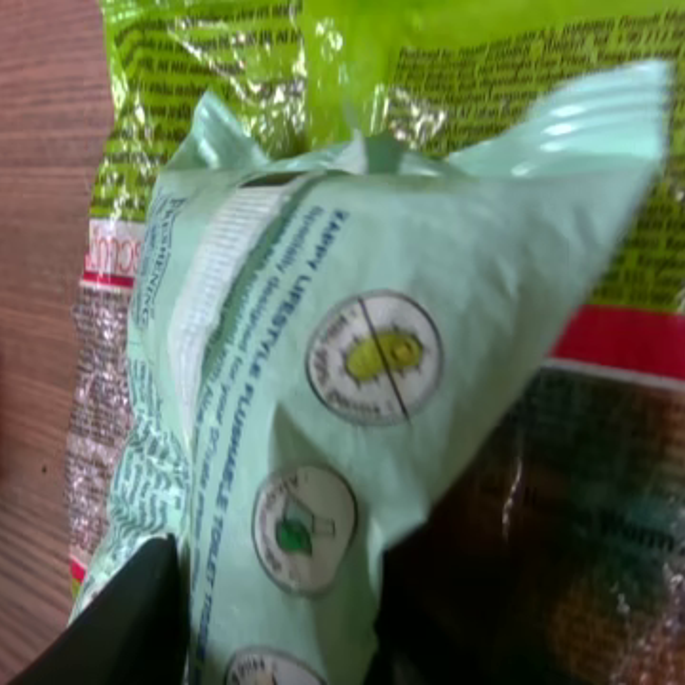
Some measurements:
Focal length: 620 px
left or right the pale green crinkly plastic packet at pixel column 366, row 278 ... right
